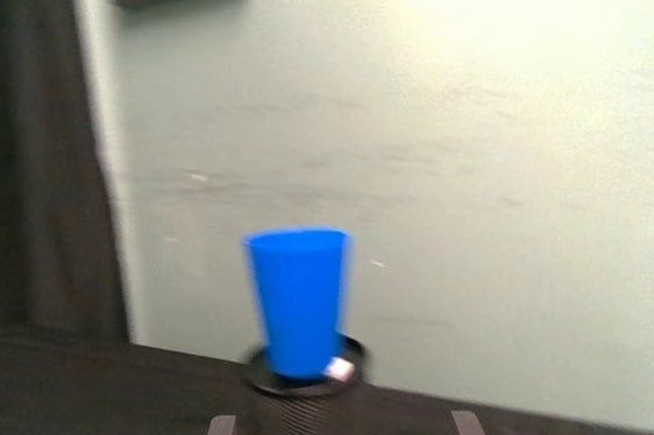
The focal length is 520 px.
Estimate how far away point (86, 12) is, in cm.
90.2
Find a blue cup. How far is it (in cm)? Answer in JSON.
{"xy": [298, 262], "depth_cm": 28.5}
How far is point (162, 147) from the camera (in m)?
0.937
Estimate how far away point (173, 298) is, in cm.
102.0
